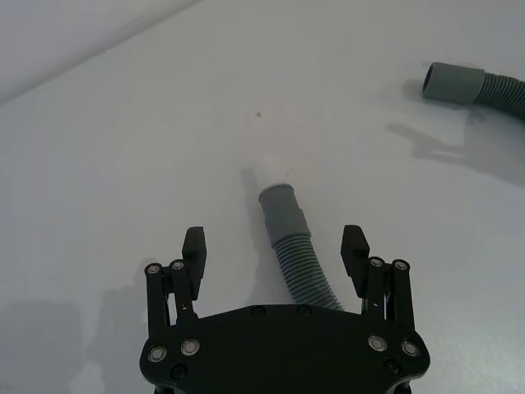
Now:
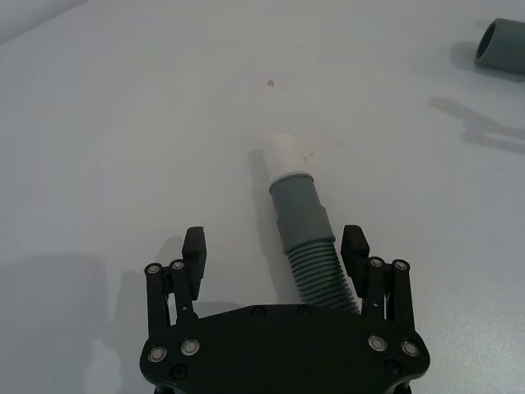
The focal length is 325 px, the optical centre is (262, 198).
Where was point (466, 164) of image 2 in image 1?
[416, 176]
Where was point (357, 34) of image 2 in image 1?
[326, 73]
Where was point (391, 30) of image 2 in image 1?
[353, 70]
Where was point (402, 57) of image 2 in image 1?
[363, 92]
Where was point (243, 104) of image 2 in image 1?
[233, 131]
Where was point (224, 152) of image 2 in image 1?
[219, 170]
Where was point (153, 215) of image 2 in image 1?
[162, 221]
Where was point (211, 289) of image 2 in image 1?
[211, 279]
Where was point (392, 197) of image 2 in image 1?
[356, 203]
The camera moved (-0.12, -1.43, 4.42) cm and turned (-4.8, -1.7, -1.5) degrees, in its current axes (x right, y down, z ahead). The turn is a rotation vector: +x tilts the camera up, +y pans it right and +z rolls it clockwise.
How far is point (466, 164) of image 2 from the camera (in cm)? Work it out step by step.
Match in image 1: (416, 176)
Lens distortion: small
Corrected for the turn = (416, 176) rotated by (4.8, 1.7, 1.5) degrees = (430, 152)
Parallax in x = 430 - 466 = -36 px
Pixels from centre = 430 - 262 = 168 px
Depth = (focal length * move right - pixels from centre * move ahead) / parallax = (325 * (-0.12) - 168 * 4.42) / (-36) = (-39 - 742.56) / (-36) = -781.56 / (-36) = 21.7 cm
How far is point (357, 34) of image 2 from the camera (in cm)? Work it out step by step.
Match in image 1: (326, 73)
Lens distortion: small
Corrected for the turn = (326, 73) rotated by (4.8, 1.7, 1.5) degrees = (342, 42)
Parallax in x = 342 - 357 = -15 px
Pixels from centre = 342 - 262 = 80 px
Depth = (focal length * move right - pixels from centre * move ahead) / parallax = (325 * (-0.12) - 80 * 4.42) / (-15) = (-39 - 353.6) / (-15) = -392.6 / (-15) = 26.2 cm
